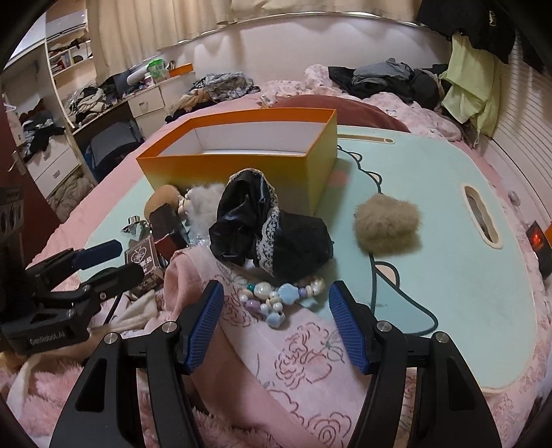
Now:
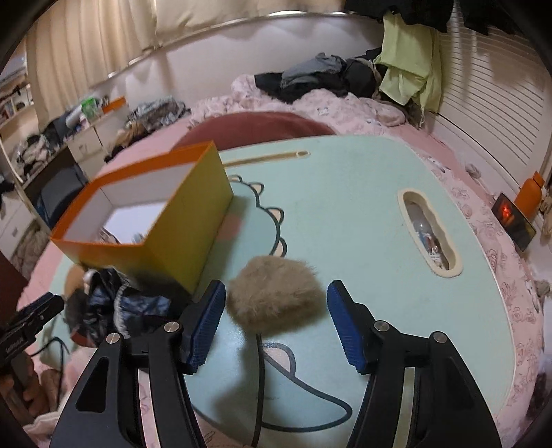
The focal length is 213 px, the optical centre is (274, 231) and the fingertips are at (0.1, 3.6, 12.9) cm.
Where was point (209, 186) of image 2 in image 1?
[329, 143]
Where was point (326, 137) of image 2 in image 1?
[404, 133]
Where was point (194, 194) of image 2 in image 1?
[323, 143]
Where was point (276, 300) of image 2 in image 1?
[398, 219]
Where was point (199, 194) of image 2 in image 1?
[327, 143]
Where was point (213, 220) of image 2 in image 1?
[328, 169]
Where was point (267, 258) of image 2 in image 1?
[385, 195]
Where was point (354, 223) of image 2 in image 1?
[432, 195]
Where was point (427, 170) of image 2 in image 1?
[481, 175]
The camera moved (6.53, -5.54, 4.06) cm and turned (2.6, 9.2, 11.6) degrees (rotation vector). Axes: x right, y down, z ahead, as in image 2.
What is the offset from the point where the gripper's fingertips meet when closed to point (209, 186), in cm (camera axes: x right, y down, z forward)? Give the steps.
Match in image 1: (329, 143)
Lens distortion: too large to triangulate
Estimated depth ≈ 18.1 cm
Right of the camera ≈ -5.8 cm
Down from the camera ≈ -4.0 cm
Offset = (right, down, depth) - fingertips = (-5.8, -4.0, 18.1) - (0.1, 3.6, 12.9) = (-5.9, -7.6, 5.2) cm
Between the fingers? no
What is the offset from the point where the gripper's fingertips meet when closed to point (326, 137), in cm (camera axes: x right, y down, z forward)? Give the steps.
Match in image 1: (404, 133)
Lens distortion: too large to triangulate
Estimated depth ≈ 29.2 cm
Right of the camera ≈ 7.8 cm
Down from the camera ≈ -14.2 cm
Offset = (right, down, depth) - fingertips = (7.8, -14.2, 29.2) - (0.1, 3.6, 12.9) = (7.7, -17.8, 16.3) cm
Between the fingers? no
